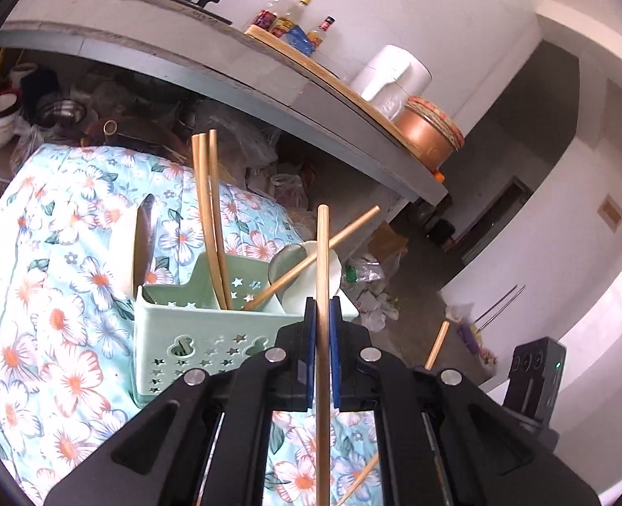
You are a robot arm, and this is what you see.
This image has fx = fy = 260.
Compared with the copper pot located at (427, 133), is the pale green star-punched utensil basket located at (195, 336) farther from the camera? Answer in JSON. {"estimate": false}
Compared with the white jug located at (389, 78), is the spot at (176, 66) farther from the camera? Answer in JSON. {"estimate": false}
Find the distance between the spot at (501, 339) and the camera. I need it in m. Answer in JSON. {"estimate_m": 1.920}
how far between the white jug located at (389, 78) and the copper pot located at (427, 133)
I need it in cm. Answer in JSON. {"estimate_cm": 26.0}
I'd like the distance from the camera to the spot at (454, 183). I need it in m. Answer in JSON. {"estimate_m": 4.368}
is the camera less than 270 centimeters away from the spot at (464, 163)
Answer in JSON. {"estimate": false}
